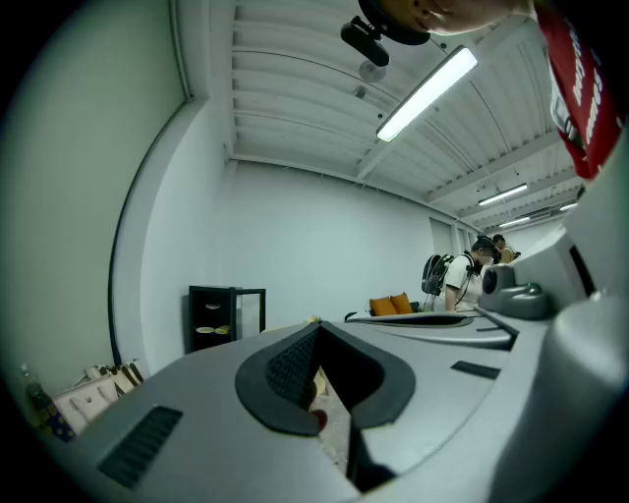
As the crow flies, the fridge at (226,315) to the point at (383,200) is 2.95 meters.
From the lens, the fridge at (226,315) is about 1.07 meters away.
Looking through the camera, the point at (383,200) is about 2.60 meters away.
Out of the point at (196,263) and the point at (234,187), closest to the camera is the point at (196,263).
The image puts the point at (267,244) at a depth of 1.82 meters.
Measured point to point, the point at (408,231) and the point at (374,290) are 1.46 meters apart.
